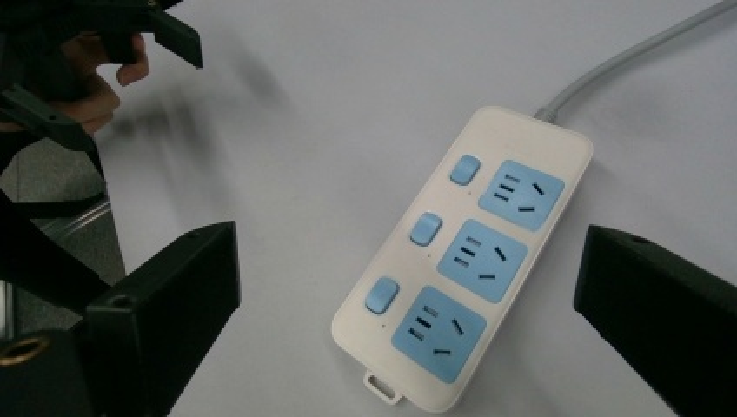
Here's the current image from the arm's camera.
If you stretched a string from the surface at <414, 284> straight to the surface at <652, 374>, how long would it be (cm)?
11.9 cm.
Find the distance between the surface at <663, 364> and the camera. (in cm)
7.3 cm.
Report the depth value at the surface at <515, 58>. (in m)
0.277 m.
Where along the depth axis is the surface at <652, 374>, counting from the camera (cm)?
7.6 cm.
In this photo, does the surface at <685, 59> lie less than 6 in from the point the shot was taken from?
No.
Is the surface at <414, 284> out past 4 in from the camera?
Yes.
